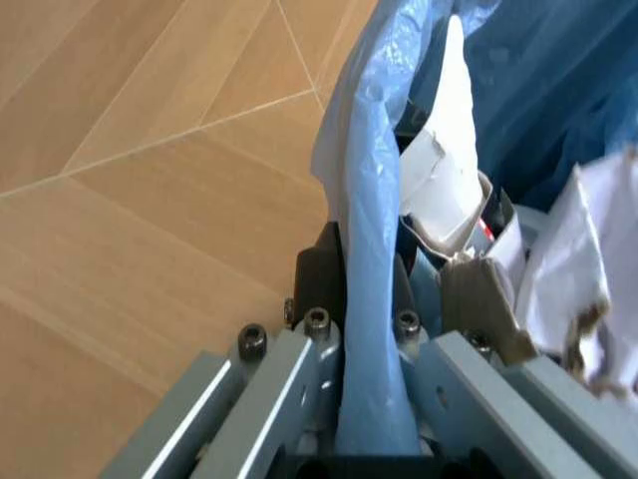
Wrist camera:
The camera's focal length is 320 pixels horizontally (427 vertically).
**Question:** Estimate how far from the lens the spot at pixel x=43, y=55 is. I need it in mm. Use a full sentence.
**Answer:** The spot at pixel x=43, y=55 lies at roughly 524 millimeters from the camera.

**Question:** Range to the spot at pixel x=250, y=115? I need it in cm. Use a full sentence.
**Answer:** The spot at pixel x=250, y=115 lies at roughly 52.5 centimeters from the camera.

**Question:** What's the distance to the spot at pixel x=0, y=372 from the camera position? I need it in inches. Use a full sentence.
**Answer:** The distance between the lens and the spot at pixel x=0, y=372 is 14.2 inches.

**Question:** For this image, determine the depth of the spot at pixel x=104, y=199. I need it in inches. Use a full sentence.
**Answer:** The distance between the lens and the spot at pixel x=104, y=199 is 17.7 inches.

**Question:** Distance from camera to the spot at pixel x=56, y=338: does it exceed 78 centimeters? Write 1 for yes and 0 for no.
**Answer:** 0

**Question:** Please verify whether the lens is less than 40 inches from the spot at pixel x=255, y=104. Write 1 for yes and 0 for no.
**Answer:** 1

